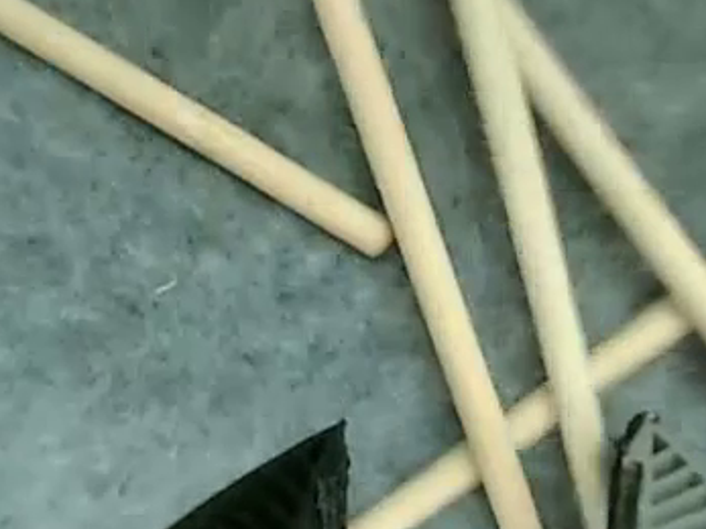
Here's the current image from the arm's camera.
In this image, the depth of point (432, 428) is roughly five inches.
Measured from the camera, point (29, 196) is five inches away.
The range from the camera to the carpet located at (29, 300) is five inches.
The picture puts the loose chopsticks located at (424, 267) at a depth of five inches.
Seen from the camera, point (21, 353) lies at a depth of five inches.
The distance separating the carpet located at (29, 300) and the loose chopsticks located at (424, 267) is roughly two inches.
Measured in 3D, the distance from point (432, 428) to point (112, 281) is two inches.
Straight-line distance, point (334, 279) to point (21, 353): two inches.
